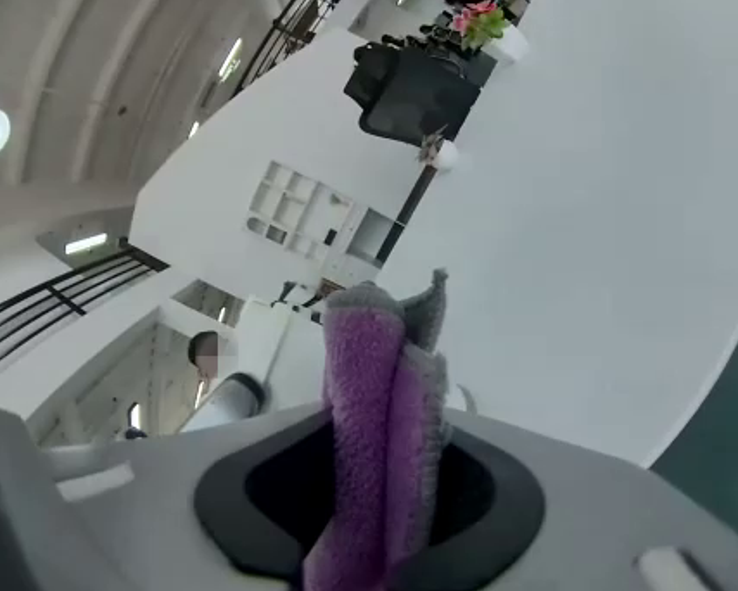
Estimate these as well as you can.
Find out if pixel column 301, row 156 is farther than 200 centimetres from the camera yes
From this vantage point, how far off is pixel column 403, row 158? ~321 centimetres
Measure the straight-line distance from pixel column 301, row 156 to pixel column 610, row 362. ~358 centimetres
What's the distance to pixel column 610, row 362 from the camera position? ~12 centimetres
how far apart pixel column 280, row 71 and pixel column 462, row 337 ~399 centimetres
